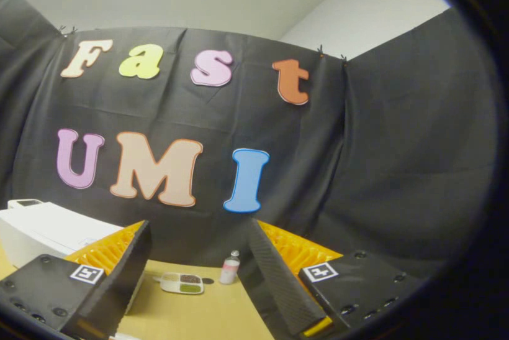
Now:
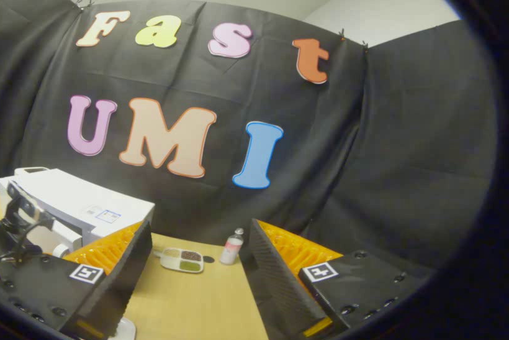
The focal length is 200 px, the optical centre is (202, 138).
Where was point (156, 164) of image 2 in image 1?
[147, 195]
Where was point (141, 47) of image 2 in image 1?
[125, 79]
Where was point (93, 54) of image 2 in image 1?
[78, 86]
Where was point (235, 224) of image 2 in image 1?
[230, 247]
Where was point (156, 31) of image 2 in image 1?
[139, 61]
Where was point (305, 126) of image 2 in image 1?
[290, 148]
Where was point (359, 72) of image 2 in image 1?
[339, 87]
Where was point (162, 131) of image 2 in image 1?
[150, 164]
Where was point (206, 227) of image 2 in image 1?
[202, 251]
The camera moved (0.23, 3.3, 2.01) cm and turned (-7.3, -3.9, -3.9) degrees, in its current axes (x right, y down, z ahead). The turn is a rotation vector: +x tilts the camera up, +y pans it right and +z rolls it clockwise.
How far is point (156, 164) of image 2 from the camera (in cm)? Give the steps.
Same point in image 1: (147, 195)
Lens distortion: too large to triangulate
Depth by eye ≈ 81.0 cm
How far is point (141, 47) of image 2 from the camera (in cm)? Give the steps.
Same point in image 1: (125, 79)
Lens distortion: too large to triangulate
Depth by eye ≈ 84.9 cm
